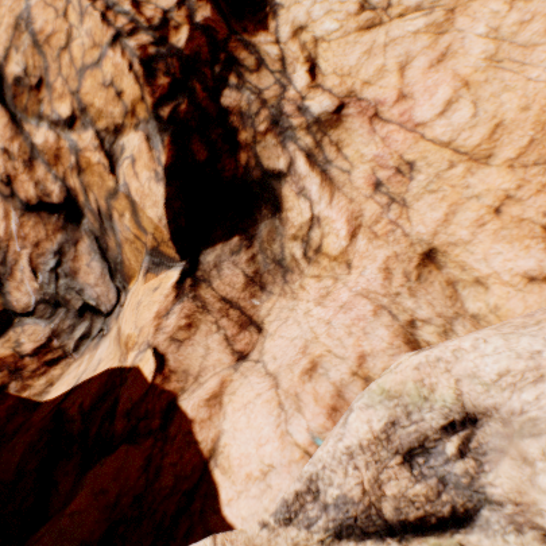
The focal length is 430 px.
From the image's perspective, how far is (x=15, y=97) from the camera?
42.0 feet

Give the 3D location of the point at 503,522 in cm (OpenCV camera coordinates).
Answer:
(226, 248, 429)

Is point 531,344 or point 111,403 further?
point 111,403

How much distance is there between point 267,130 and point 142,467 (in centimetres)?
825

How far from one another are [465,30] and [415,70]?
1.49 m

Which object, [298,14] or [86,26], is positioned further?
[298,14]

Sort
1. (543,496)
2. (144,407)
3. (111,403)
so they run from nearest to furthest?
1. (543,496)
2. (144,407)
3. (111,403)

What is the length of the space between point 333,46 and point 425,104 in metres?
3.20

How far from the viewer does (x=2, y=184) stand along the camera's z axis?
13.7m

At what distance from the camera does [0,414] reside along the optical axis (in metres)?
10.8

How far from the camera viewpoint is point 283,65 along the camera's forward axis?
11762mm

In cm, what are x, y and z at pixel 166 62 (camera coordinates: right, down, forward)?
(-268, -512, 1092)

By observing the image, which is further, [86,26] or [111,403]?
[86,26]

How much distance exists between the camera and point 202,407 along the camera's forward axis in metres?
7.49

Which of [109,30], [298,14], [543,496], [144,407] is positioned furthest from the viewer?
[298,14]

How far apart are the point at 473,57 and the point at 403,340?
6774 millimetres

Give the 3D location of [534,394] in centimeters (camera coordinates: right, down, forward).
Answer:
(245, 117, 425)

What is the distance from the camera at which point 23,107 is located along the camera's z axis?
41.8ft

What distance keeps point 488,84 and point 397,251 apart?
416 cm

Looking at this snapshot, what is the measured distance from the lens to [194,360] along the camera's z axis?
28.5 ft

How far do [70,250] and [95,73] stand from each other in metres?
5.18

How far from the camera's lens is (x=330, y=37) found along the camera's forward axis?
12.0 m

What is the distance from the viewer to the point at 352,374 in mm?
7486
